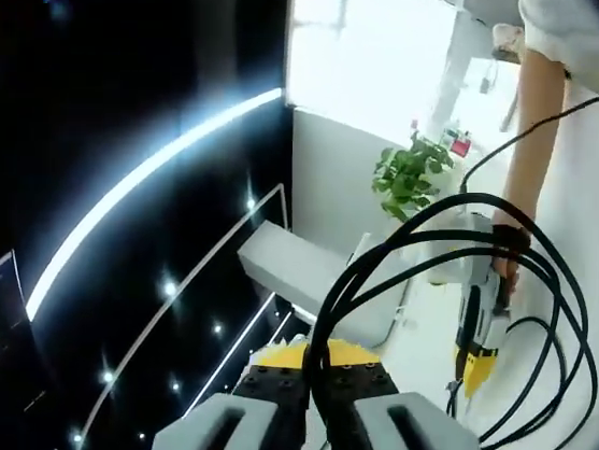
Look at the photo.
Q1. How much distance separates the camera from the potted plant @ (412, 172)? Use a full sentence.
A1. The distance from the camera to the potted plant @ (412, 172) is 0.85 meters.

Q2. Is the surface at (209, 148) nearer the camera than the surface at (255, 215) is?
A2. Yes

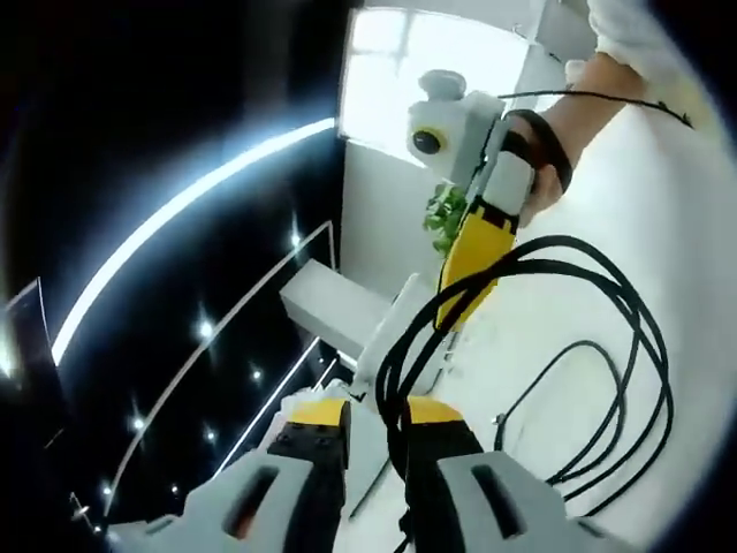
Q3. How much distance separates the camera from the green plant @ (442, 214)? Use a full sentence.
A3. The distance from the camera to the green plant @ (442, 214) is 0.99 meters.

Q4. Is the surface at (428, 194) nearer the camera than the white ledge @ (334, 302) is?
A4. Yes

